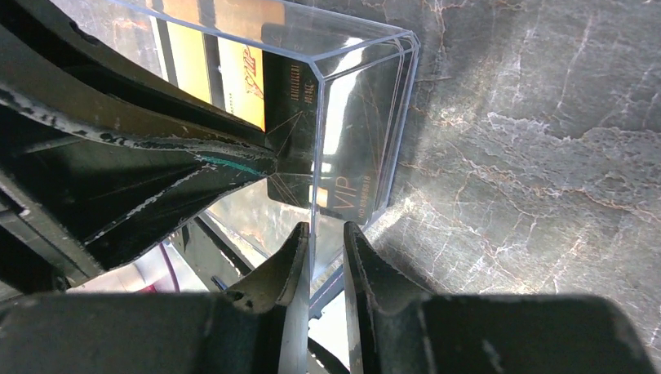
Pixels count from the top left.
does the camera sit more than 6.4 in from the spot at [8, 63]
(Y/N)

N

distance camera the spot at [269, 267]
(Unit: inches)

3.7 in

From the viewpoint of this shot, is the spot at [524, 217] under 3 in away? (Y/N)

N

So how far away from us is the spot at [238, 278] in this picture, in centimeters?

38.6 cm

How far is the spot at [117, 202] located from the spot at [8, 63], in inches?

2.3 in

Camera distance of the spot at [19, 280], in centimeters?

10.2 cm

